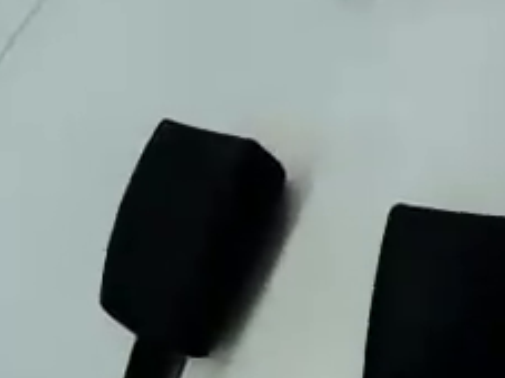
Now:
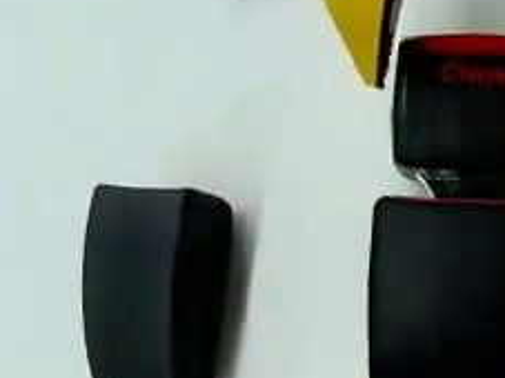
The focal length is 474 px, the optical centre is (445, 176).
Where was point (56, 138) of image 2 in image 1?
[131, 82]
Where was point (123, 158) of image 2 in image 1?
[192, 112]
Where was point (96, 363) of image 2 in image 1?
[109, 283]
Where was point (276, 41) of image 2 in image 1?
[363, 39]
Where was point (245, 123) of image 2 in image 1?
[317, 104]
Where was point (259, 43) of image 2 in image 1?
[346, 38]
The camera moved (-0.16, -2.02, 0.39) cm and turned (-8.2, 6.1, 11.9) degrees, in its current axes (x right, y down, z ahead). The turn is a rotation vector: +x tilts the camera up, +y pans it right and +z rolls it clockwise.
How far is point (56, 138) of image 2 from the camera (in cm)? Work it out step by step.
In image 1: (131, 82)
Lens distortion: too large to triangulate
Estimated depth ≈ 17.2 cm
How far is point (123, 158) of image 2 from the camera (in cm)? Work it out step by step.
In image 1: (192, 112)
Lens distortion: too large to triangulate
Estimated depth ≈ 16.5 cm
